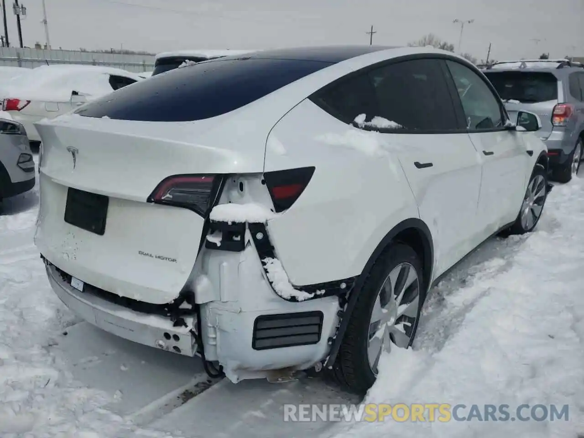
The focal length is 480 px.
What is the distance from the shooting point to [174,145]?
1.86 meters

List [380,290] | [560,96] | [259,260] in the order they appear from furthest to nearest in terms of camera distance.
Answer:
1. [560,96]
2. [380,290]
3. [259,260]

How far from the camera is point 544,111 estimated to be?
687 cm

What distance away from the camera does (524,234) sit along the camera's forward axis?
4.79m

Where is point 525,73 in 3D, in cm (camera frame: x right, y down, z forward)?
(344, -214, 705)

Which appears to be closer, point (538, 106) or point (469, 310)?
point (469, 310)

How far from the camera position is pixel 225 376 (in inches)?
102

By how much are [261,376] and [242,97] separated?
1.24m

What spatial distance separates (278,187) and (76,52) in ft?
104

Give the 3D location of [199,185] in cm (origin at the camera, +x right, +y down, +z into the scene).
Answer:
(-35, -13, 183)

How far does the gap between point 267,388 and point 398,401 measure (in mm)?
690

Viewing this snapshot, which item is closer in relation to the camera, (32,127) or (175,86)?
(175,86)

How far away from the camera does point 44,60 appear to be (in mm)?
25781

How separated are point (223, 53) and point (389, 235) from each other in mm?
6677

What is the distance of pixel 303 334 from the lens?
2.05 meters

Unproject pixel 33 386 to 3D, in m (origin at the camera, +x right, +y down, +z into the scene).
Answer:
(-1.31, 0.85, 2.42)

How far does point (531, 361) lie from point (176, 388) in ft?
6.35

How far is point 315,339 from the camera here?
81.9 inches

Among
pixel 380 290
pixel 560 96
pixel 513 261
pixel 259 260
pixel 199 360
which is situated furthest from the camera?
pixel 560 96

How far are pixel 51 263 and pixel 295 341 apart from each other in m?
1.31

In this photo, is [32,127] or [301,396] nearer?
[301,396]

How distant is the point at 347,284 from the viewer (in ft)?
6.93

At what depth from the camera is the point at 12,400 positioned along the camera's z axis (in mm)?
2299
